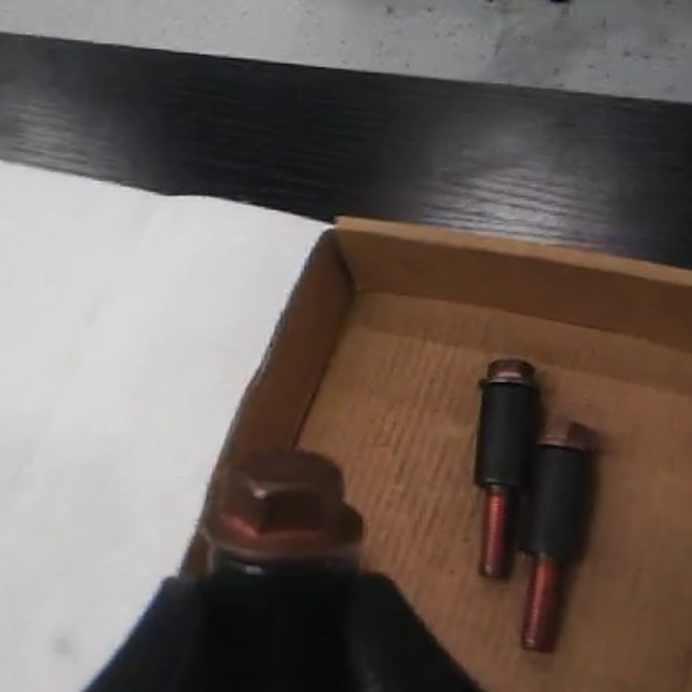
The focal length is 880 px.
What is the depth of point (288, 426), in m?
0.336
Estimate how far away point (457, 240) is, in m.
0.309
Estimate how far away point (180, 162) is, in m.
0.417
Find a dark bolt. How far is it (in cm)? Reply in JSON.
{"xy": [511, 397], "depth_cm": 30.3}
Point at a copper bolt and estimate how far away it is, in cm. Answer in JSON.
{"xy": [281, 508], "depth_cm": 10.3}
